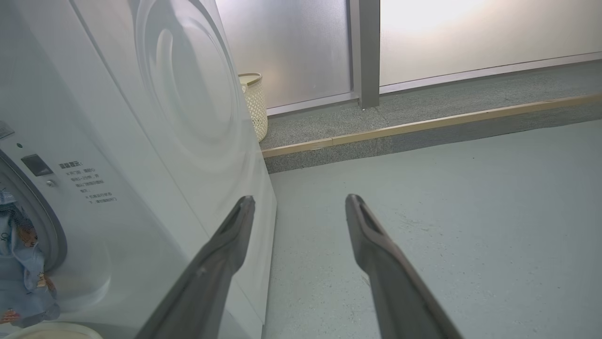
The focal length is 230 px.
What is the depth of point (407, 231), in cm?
65.5
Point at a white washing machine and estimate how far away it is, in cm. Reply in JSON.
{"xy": [132, 164], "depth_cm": 21.7}
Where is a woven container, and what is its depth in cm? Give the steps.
Location: (254, 100)
Endpoints: (249, 73), (266, 132)
Size in the image = sqrt((266 - 249)^2 + (132 - 73)^2) = 61 px
Real size ≈ 25.3 cm
Depth = focal length * real size / size in the image = 230 * 25.3 / 61 = 95.4 cm
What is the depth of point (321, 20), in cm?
97.1
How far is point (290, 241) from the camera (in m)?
0.699
